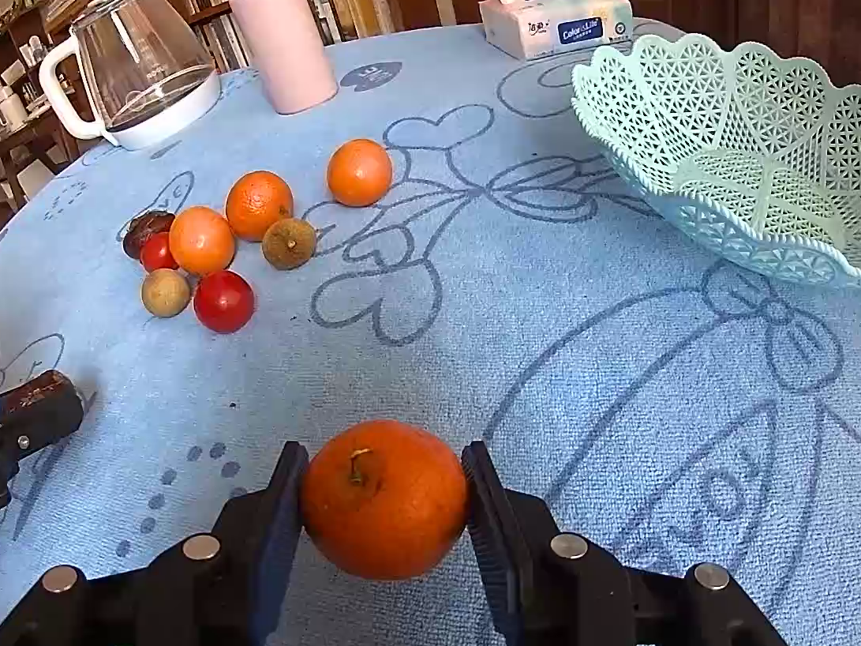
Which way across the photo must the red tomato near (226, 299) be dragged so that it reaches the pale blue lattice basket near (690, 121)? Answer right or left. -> right
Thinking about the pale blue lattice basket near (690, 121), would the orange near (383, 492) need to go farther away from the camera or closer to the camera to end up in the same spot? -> farther
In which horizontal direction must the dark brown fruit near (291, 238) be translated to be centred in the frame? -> right
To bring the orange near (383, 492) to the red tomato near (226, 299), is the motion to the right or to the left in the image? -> left
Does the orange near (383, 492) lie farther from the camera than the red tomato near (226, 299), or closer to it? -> closer
